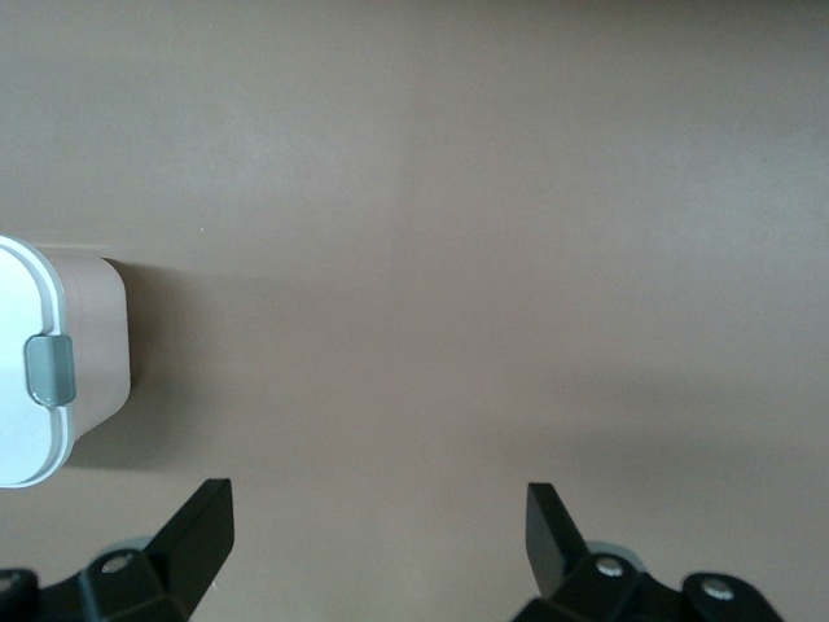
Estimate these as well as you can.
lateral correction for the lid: left
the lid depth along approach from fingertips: 9.6 inches
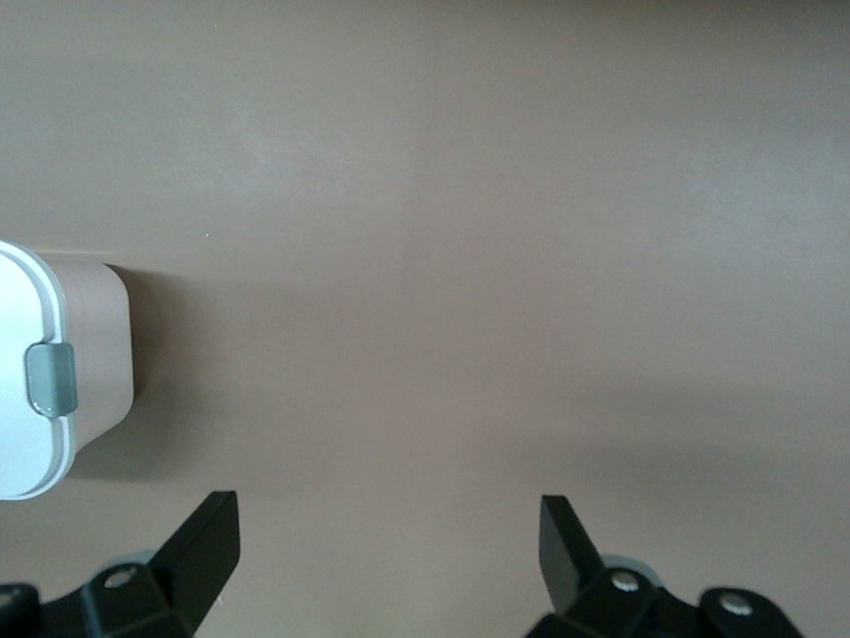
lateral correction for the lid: left
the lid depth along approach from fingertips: 9.6 inches
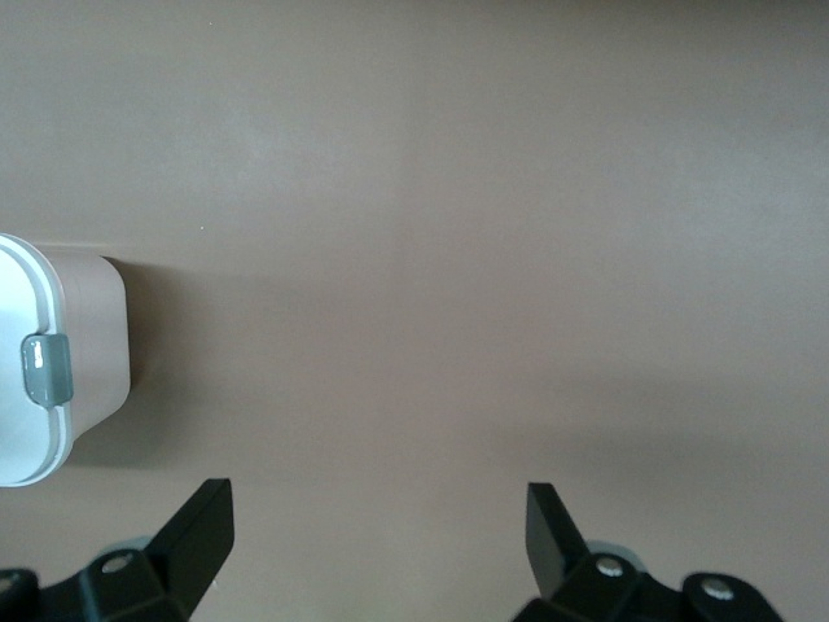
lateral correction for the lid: left
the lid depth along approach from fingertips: 9.6 inches
